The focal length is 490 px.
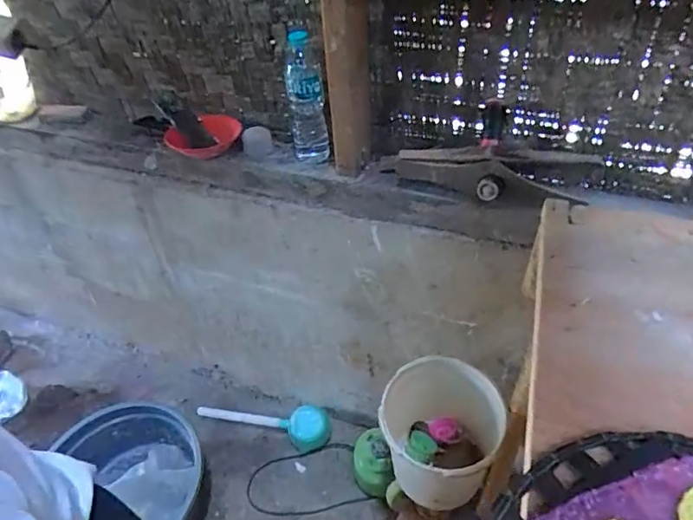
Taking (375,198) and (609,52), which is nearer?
(609,52)

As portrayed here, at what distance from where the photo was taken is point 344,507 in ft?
4.121

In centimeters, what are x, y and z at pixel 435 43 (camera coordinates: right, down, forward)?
(13.8, -33.7, 77.0)

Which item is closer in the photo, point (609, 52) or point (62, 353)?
point (609, 52)

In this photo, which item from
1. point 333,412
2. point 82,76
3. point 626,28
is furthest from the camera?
point 333,412

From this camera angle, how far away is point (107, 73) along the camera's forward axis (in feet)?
3.882

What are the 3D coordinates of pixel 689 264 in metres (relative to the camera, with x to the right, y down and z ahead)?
(0.369, 0.005, 0.530)

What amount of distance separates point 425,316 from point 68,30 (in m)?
0.995

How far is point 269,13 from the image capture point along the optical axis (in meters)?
0.989

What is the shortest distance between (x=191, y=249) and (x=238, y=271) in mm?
132

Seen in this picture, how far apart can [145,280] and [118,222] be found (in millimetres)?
195

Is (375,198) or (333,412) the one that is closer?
(375,198)

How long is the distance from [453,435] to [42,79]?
1319mm

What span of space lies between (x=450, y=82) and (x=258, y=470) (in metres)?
1.098

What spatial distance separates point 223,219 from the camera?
3.553 feet

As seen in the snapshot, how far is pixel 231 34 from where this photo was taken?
91.7 centimetres

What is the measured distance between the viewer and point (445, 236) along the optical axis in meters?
0.844

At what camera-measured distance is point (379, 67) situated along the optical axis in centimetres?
81.3

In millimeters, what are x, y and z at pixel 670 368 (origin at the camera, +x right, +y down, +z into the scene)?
(297, 99, 452)

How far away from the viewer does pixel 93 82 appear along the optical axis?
1.211m

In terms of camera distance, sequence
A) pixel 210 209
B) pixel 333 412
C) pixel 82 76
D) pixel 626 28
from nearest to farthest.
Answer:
1. pixel 626 28
2. pixel 210 209
3. pixel 82 76
4. pixel 333 412

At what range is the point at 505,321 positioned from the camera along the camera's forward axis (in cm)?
92.9

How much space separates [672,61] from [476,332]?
0.539 meters
